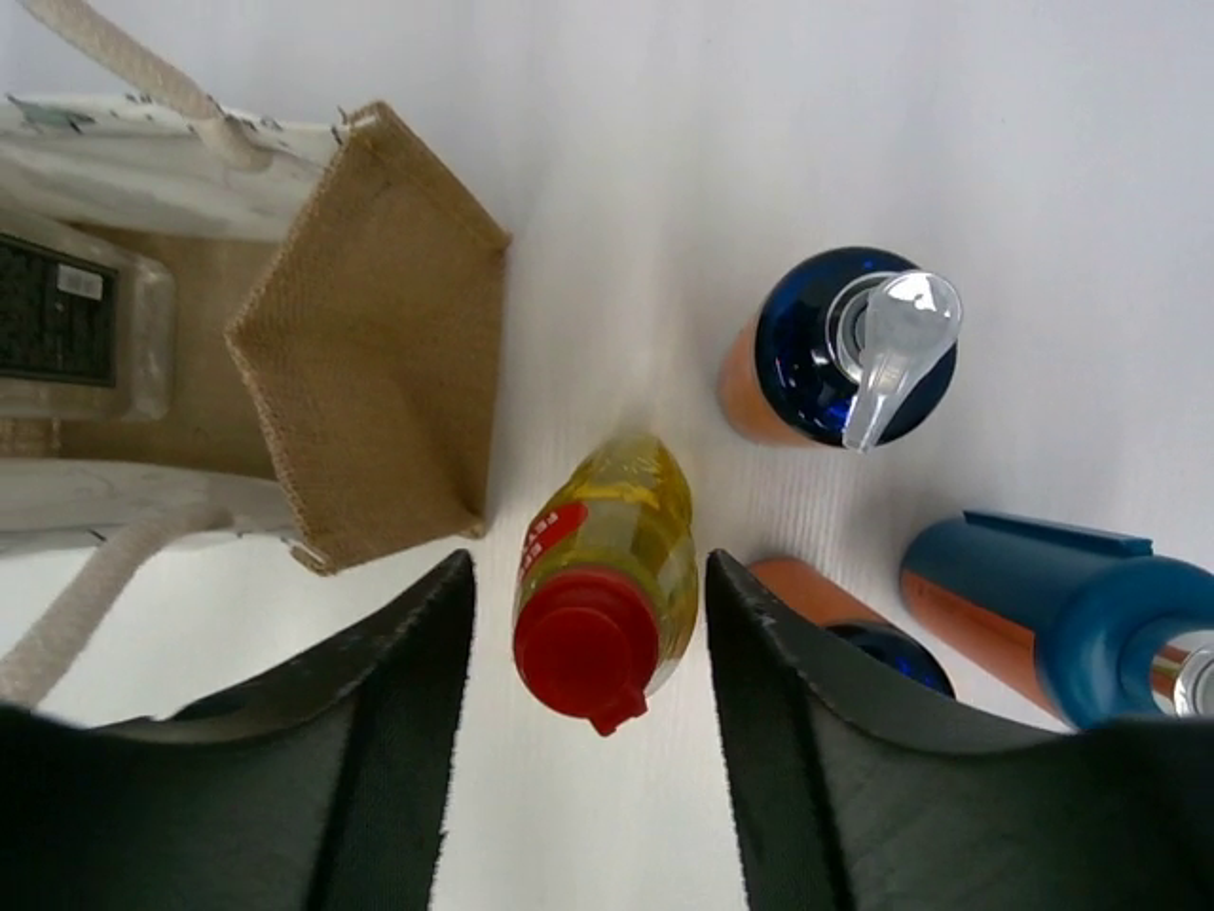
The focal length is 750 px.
Estimate depth: the blue-capped bottle near x=845, y=361. Round it. Tell me briefly.
Answer: Approximately 0.17 m.
The red cap near x=588, y=631 — how wide is it in reality? Round it. Tell me briefly.
Answer: I'd say 0.03 m.
which is nearer, the yellow-green bottle near x=609, y=583 or the canvas bag near x=323, y=340
Tell me briefly.
Answer: I'd say the yellow-green bottle.
